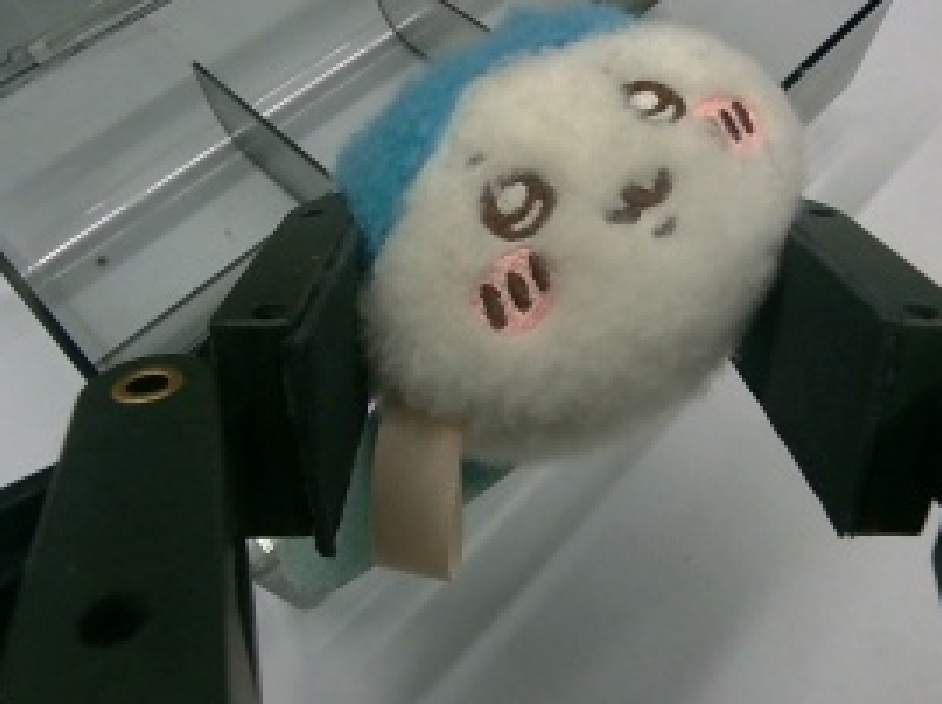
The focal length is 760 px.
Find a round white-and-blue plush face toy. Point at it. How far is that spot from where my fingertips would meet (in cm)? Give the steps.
Where the fingertips would meet: pixel (573, 327), depth ≈ 11.2 cm
Round white-and-blue plush face toy: pixel (572, 173), depth ≈ 7.6 cm
Ahead = object depth - fingertip depth = 7.6 - 11.2 = -3.6 cm
Right of the fingertips ≈ -0.4 cm
Down from the fingertips ≈ -1.8 cm
Straight-line distance = √(ahead² + right² + down²) = √((-3.6)² + (-0.4)² + (-1.8)²) = 4.0 cm
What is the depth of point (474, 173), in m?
0.08
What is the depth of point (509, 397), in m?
0.08
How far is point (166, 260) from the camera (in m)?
0.19
